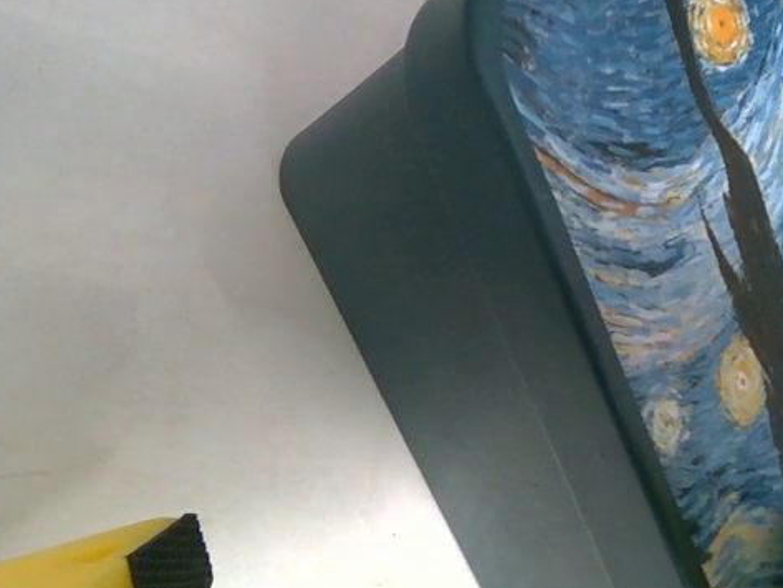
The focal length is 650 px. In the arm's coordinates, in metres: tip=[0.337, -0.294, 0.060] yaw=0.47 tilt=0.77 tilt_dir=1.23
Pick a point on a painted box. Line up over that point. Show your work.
Painted box: pixel (499, 391)
Spot straight below the gripper: (362, 492)
Gap right in the picture ~ -0.001 m
Gap up in the picture ~ 0.022 m
Picture right, in the arm's axes = (cos(yaw), sin(yaw)) = (cos(0.47), sin(0.47)) = (0.892, 0.453)
Picture up, in the arm's axes = (-sin(yaw), cos(yaw)) = (-0.453, 0.892)
Move = gap right * picture right + gap up * picture up = -0.001 * (0.892, 0.453) + 0.022 * (-0.453, 0.892) = (-0.011, 0.019) m
Target = tip + move = (0.337, -0.294) + (-0.011, 0.019) = (0.326, -0.275) m
Distance to move = sqrt((-0.011)**2 + 0.019**2) = 0.022 m
Lined up to begin with (within 0.02 m)? 0.022 >= 0.02, so no
